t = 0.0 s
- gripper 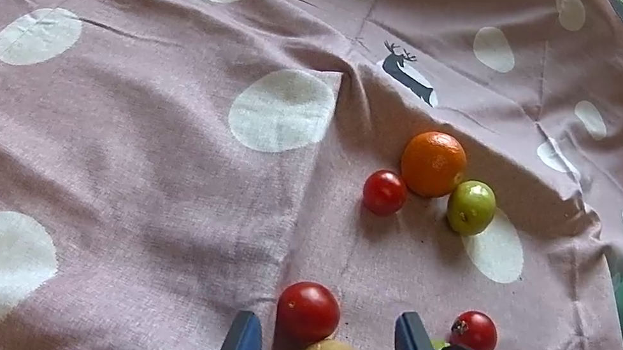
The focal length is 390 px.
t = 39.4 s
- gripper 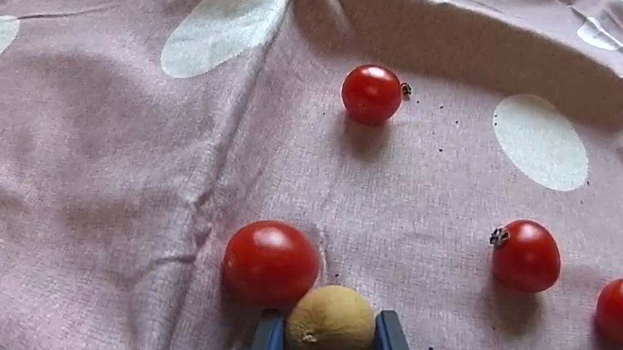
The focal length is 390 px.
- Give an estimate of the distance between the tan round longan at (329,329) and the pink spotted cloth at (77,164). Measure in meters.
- It comes to 0.123 m.
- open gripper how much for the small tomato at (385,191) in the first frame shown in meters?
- It's about 0.027 m across.
